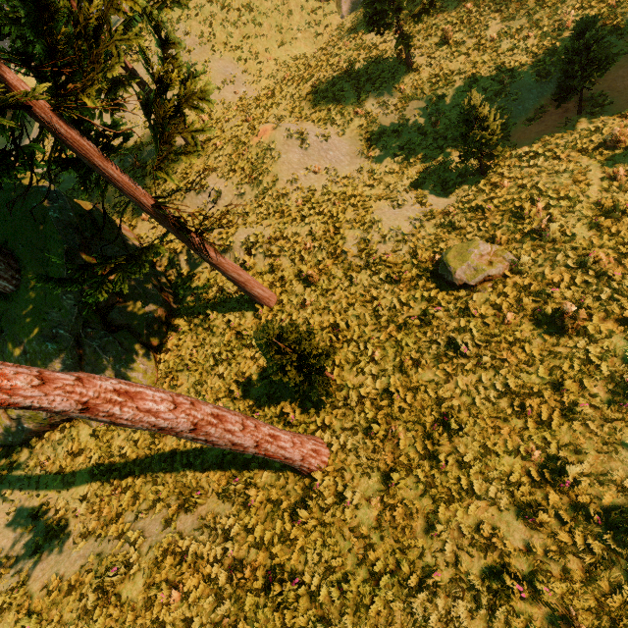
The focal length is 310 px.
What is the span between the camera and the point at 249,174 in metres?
16.7

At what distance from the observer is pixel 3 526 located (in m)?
10.4

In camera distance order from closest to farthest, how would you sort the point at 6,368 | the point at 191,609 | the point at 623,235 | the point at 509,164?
the point at 6,368, the point at 191,609, the point at 623,235, the point at 509,164

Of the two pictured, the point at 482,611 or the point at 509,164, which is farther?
the point at 509,164

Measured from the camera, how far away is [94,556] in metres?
8.98

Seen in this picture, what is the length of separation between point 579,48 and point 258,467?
1907 cm

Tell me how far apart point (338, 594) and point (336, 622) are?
42cm

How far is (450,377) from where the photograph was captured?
8.61m

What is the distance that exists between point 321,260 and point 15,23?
14.5 m

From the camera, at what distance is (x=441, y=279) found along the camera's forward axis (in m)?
10.9

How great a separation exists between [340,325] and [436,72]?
15630 mm

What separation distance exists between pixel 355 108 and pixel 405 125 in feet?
10.2

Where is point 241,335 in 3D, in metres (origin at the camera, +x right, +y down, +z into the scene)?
(-2.82, 0.82, 12.26)

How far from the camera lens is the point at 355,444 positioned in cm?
860

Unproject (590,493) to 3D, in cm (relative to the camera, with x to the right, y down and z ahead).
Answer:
(556, 361, 632)

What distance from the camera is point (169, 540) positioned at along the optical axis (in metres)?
8.60

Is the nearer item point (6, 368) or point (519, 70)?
point (6, 368)

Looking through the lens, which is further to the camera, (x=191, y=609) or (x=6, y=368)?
(x=191, y=609)

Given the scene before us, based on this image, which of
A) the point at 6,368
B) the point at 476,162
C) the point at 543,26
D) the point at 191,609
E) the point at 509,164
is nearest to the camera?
the point at 6,368

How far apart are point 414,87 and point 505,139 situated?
228 inches

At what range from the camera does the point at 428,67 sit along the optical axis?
17.3 m

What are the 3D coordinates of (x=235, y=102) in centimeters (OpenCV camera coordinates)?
(-573, -1534, 2278)

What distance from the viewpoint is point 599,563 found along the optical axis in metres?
5.52
